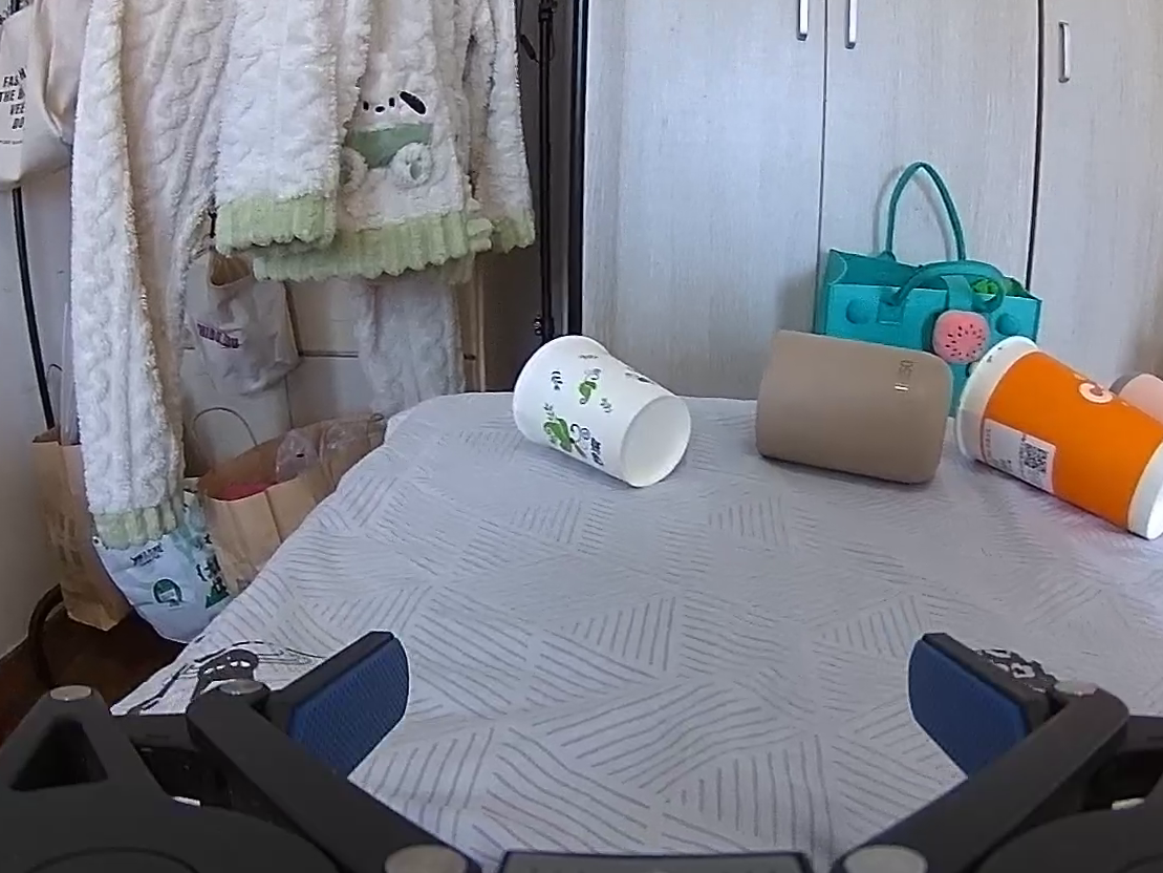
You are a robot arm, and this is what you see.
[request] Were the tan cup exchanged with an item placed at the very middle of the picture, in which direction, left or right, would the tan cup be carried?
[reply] Left.
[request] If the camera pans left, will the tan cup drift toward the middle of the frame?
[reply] No.
